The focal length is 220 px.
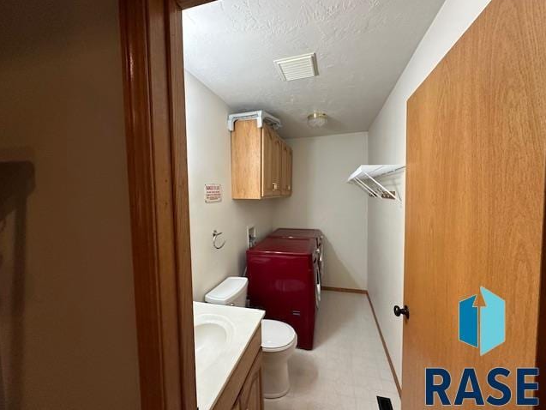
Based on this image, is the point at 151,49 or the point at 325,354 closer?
the point at 151,49

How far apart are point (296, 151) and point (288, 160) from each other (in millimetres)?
357

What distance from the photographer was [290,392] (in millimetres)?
1653

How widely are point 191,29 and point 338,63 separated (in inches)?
34.9

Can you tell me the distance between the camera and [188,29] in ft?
3.65

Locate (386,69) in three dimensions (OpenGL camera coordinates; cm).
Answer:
(77, 92, -148)

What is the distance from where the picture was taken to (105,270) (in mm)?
527

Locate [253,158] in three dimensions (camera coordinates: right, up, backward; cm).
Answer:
(-19, 44, -204)

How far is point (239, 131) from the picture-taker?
2060 mm

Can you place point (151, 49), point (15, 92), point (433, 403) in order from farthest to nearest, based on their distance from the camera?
1. point (433, 403)
2. point (15, 92)
3. point (151, 49)

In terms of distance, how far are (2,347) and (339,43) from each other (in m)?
1.86

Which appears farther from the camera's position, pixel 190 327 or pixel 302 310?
pixel 302 310

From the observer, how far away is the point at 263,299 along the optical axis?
2.09 meters

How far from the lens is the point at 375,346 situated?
2.12m

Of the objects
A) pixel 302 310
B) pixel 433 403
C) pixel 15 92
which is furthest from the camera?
pixel 302 310

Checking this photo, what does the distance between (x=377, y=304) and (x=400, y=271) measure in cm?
107

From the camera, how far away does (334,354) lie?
2.04 m

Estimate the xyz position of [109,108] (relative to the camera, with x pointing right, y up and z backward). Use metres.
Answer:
(-0.38, 0.22, -0.50)

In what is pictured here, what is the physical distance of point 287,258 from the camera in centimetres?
202

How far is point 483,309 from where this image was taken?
1.84ft

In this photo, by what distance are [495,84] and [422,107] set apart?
428mm

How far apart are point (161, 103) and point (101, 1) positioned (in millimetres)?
268

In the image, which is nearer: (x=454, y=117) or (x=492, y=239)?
(x=492, y=239)
